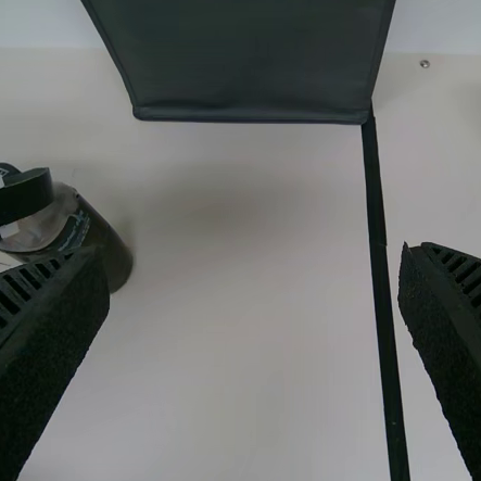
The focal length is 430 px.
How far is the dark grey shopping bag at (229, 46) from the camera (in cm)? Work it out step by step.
Physical size ≈ 28.7 cm
Endpoints: (106, 46), (383, 46)
Size in the image = 383 - 106 = 277 px
Distance from the camera = focal length · physical size / size in the image = 430 · 28.7 / 277 = 44.6 cm
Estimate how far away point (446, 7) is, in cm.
53.0
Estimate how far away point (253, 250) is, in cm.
46.2
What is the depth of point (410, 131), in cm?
53.5
